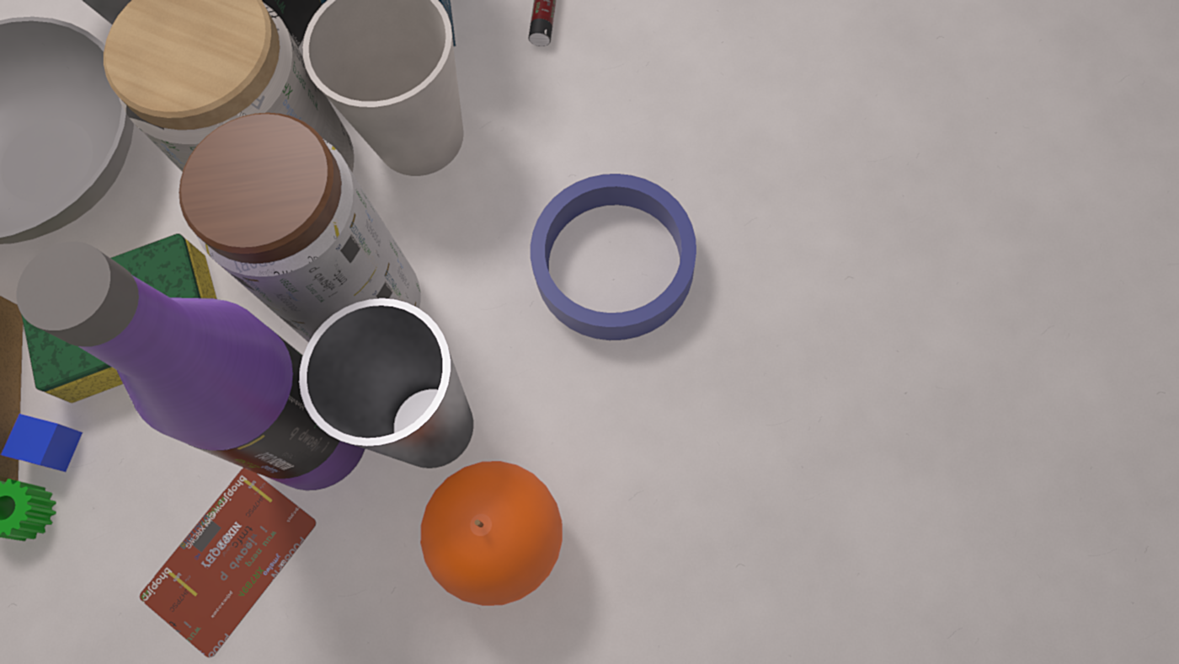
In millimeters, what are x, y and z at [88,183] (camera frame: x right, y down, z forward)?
(-281, -83, 510)

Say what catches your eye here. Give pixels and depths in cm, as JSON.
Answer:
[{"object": "gear", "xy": [24, 510], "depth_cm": 47.8}, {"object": "cup", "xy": [388, 67], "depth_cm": 53.6}]

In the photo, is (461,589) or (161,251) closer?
(461,589)

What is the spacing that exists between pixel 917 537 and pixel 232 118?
40.1 cm

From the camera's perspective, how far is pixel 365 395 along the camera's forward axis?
1.505 feet

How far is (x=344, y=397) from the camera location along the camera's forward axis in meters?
0.434

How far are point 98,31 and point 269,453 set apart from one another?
14.31 inches

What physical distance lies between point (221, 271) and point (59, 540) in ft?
0.559

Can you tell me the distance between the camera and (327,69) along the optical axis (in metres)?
0.492

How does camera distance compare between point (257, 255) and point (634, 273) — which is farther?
point (634, 273)

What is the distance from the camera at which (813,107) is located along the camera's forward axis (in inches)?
21.73

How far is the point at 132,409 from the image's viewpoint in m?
0.515

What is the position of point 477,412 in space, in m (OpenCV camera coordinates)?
(-0.062, 0.045, 0.504)

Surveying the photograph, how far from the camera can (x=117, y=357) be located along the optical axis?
0.310 meters

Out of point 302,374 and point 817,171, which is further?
point 817,171

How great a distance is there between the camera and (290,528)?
488 mm

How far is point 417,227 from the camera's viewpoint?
1.776 ft

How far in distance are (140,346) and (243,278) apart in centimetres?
9.1
